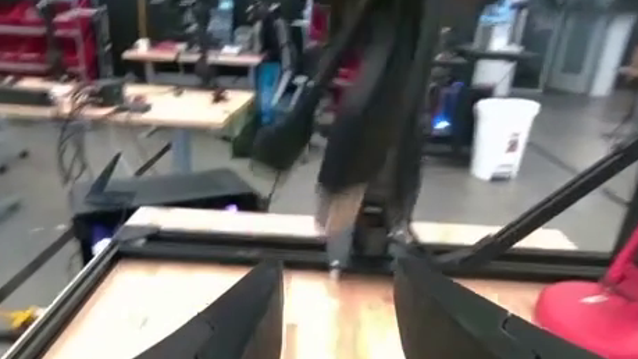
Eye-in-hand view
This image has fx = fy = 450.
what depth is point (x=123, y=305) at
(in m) 0.536 meters
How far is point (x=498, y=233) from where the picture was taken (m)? 0.647 meters
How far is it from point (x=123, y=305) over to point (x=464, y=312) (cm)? 54.8 centimeters
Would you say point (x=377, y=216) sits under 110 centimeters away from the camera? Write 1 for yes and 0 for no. 1
